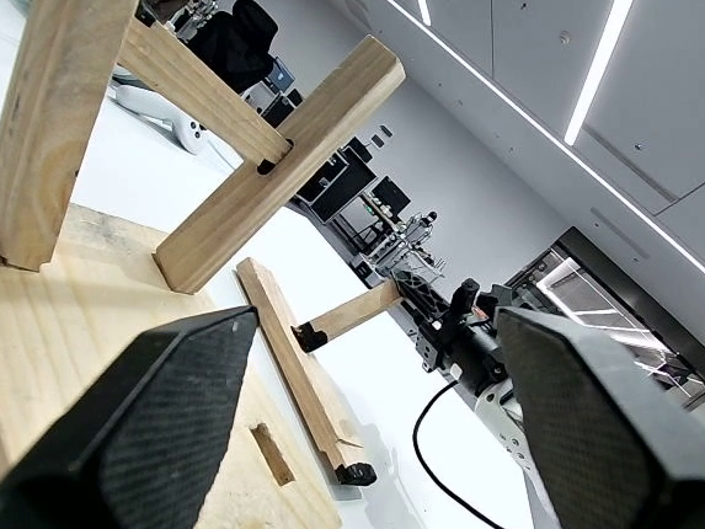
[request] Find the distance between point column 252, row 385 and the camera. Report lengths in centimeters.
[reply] 23.0 centimeters
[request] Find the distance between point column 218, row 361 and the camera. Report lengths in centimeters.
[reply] 7.8 centimeters
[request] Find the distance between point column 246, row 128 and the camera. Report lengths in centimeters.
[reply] 21.9 centimeters
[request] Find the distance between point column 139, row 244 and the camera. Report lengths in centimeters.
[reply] 25.5 centimeters
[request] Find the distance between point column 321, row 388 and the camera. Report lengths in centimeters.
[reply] 29.8 centimeters
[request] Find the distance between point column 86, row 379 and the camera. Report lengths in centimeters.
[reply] 15.2 centimeters
